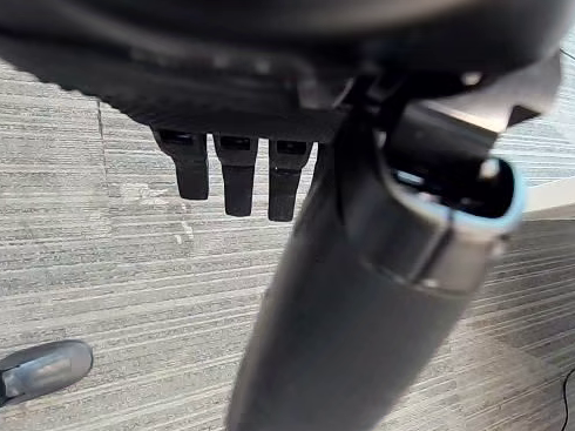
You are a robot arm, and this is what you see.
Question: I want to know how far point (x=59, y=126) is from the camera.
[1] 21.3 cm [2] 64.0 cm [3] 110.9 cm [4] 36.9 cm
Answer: 2

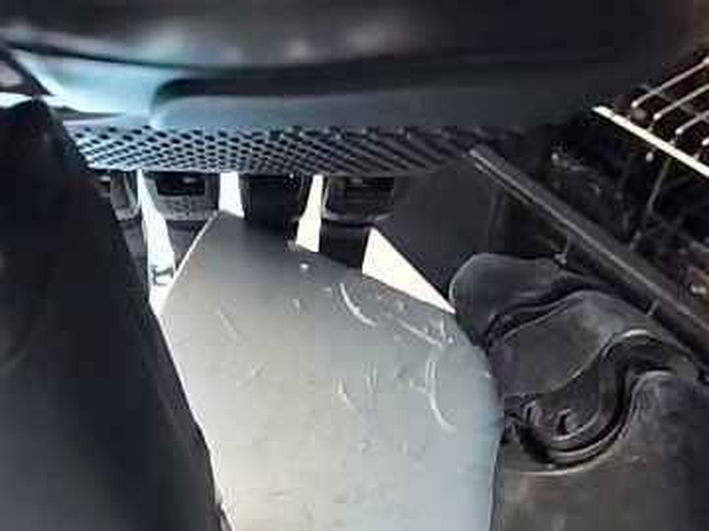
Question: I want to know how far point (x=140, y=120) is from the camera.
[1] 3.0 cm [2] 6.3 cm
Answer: 2

